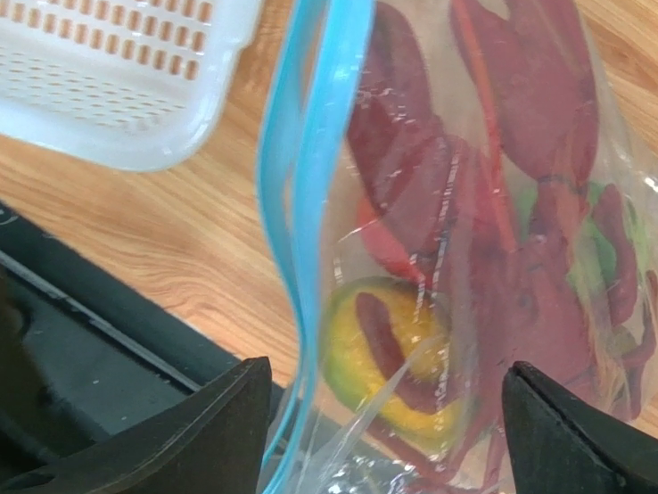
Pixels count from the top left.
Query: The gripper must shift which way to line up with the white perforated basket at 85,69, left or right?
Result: left
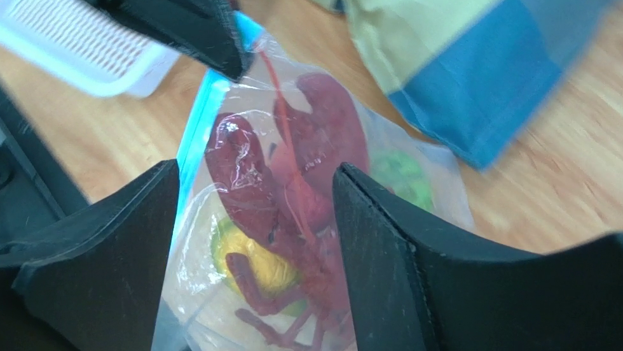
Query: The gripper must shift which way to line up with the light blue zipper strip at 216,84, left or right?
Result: left
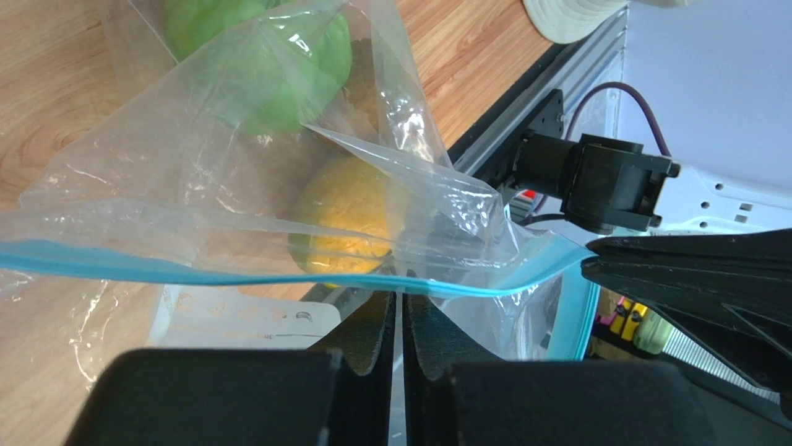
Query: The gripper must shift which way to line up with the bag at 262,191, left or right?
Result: left
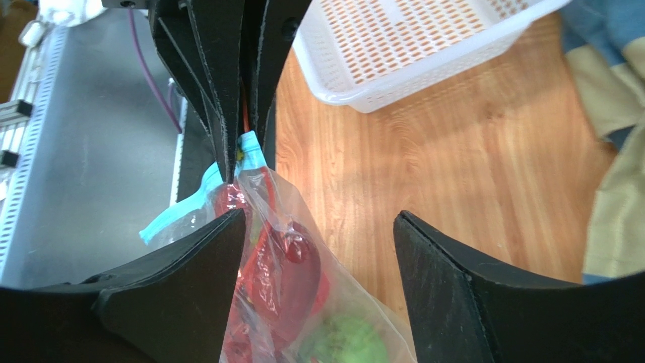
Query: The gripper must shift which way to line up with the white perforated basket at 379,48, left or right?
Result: right
